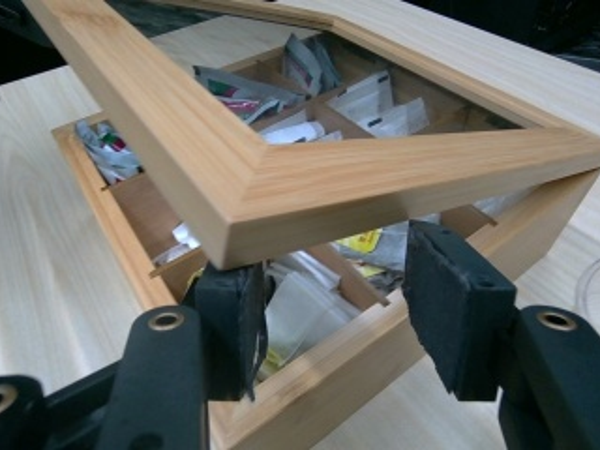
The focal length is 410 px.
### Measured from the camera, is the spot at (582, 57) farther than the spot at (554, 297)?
Yes.

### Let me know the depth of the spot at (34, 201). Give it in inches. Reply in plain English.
The camera is 12.7 in from the spot at (34, 201).

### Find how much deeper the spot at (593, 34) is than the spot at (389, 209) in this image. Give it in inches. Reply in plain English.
Estimated 66.9 in.

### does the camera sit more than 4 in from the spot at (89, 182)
Yes.

